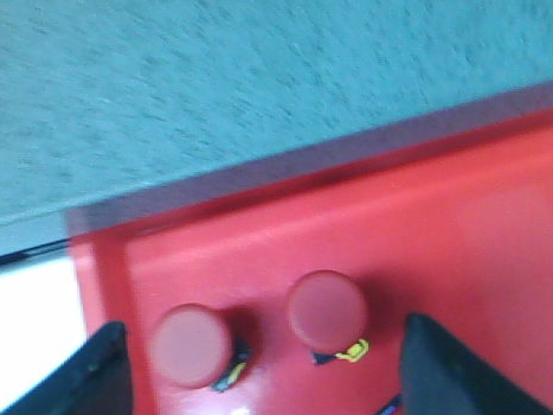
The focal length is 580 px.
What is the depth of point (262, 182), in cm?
30.3
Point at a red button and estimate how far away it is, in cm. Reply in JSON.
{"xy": [328, 312], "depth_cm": 26.9}
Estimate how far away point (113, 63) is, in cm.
29.1
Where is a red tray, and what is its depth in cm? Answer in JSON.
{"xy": [499, 229], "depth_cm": 34.7}
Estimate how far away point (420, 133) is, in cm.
30.3
